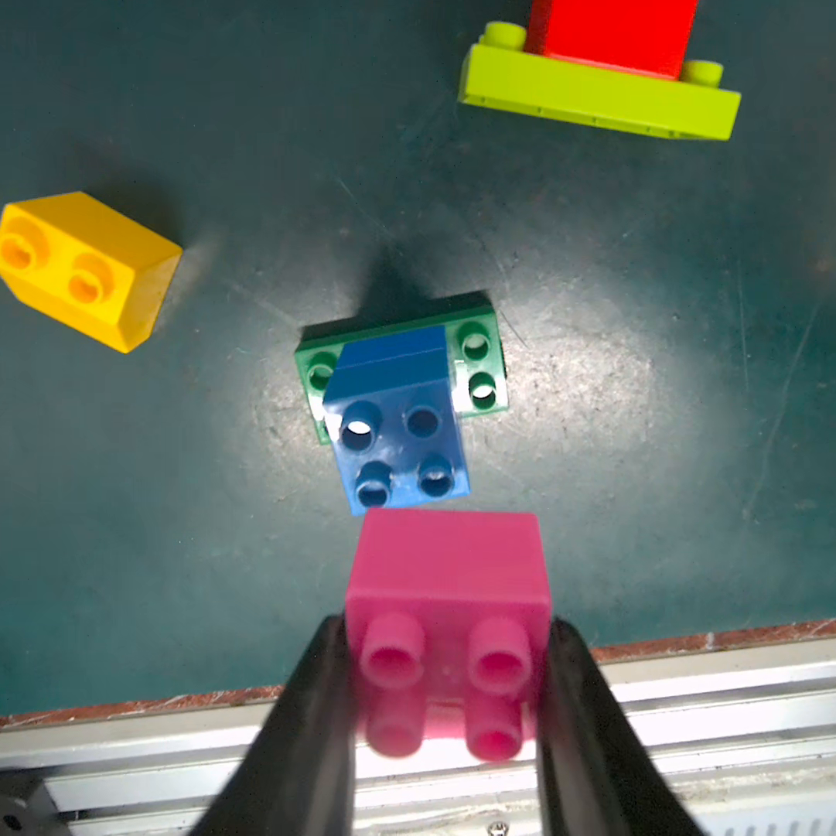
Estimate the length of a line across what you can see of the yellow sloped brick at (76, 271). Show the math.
Real span ≈ 3.3 cm
Opposite edges: (53, 319), (109, 207)
Span in the image = √((109 − 53)² + (319 − 207)²) = 125 px
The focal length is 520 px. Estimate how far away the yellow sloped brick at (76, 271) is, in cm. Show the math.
Distance = focal length × real span / span in the image = 520 × 3.3 / 125 = 13.7 cm
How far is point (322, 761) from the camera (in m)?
0.066
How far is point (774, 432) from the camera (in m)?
0.183
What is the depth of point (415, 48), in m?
0.140
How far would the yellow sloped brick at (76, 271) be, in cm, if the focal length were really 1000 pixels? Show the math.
Distance = focal length × real span / span in the image = 1000 × 3.3 / 125 = 26.4 cm
